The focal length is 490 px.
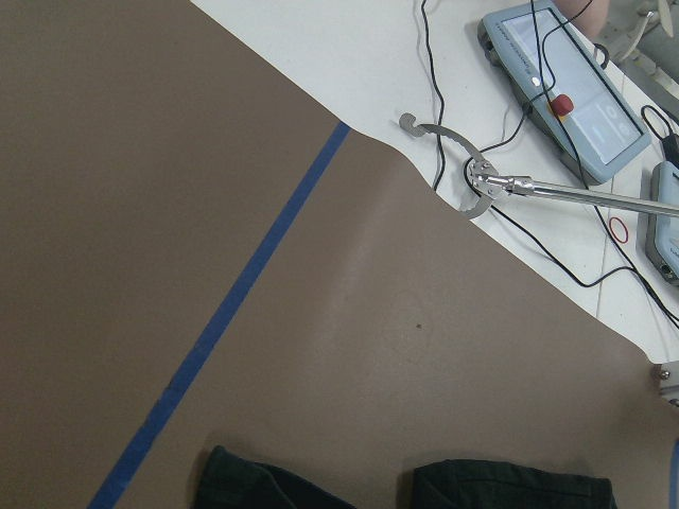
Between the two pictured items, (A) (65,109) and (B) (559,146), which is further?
(B) (559,146)

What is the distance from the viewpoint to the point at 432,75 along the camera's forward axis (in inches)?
25.44

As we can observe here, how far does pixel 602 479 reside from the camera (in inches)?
14.51

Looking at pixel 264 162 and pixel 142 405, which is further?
pixel 264 162

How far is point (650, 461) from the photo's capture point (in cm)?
41.2

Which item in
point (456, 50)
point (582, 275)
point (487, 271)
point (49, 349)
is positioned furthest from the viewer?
point (456, 50)

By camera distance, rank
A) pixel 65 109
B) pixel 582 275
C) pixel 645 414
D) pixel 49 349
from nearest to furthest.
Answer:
pixel 49 349 < pixel 65 109 < pixel 645 414 < pixel 582 275

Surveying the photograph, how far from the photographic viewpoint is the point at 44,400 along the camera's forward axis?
0.757 feet

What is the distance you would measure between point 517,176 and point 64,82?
492 mm

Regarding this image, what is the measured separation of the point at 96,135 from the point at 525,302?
34.0 cm

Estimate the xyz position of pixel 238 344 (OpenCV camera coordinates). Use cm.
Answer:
(-5.9, 5.0, 28.4)

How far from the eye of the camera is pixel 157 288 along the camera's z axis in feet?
0.900

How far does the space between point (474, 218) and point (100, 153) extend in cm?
42.1

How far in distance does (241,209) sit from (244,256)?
0.032m

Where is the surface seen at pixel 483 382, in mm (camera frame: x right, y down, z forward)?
(104, 91, 359)

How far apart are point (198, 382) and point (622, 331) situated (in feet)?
1.901

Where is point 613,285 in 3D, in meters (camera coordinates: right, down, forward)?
(0.371, 0.039, 0.668)

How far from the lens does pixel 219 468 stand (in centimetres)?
25.3

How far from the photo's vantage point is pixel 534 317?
0.410 metres

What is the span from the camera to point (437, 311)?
1.193 feet

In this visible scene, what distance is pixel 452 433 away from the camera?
1.086 feet

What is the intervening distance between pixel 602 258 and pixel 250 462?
59.3 cm

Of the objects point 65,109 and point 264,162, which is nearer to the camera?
point 65,109
